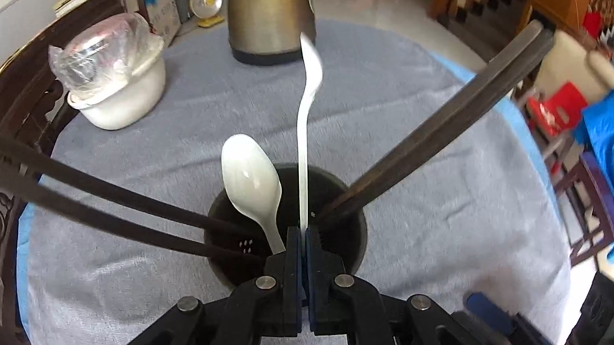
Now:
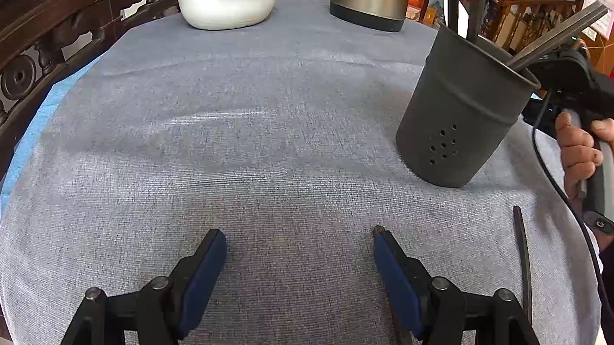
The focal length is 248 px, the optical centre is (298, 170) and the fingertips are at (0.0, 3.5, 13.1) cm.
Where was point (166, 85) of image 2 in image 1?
[86, 228]
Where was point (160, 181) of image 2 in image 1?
[102, 325]
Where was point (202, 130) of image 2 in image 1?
[114, 280]
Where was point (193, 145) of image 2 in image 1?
[112, 296]
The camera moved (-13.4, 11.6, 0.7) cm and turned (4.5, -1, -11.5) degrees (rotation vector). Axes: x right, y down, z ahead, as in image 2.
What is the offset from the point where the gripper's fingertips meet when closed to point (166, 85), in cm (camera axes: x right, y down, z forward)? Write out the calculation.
Match in image 1: (86, 228)
Lens distortion: too large to triangulate
Estimated depth ≈ 20.7 cm
Right of the camera ≈ -12.9 cm
Down from the camera ≈ -8.3 cm
From the fingertips = (right, down, depth) - fingertips = (-12.9, -8.3, 20.7) - (0.0, 3.5, 13.1) = (-12.9, -11.8, 7.6) cm
Would closing now pinch that exact spot? no
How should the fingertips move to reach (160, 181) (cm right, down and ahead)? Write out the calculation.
Match in image 1: (102, 325)
Lens distortion: too large to triangulate
Estimated depth ≈ 13.8 cm
Right of the camera ≈ -8.6 cm
Down from the camera ≈ 0.7 cm
From the fingertips = (right, down, depth) - fingertips = (-8.6, 0.7, 13.8) - (0.0, 3.5, 13.1) = (-8.6, -2.8, 0.7) cm
Would closing now pinch that exact spot? no
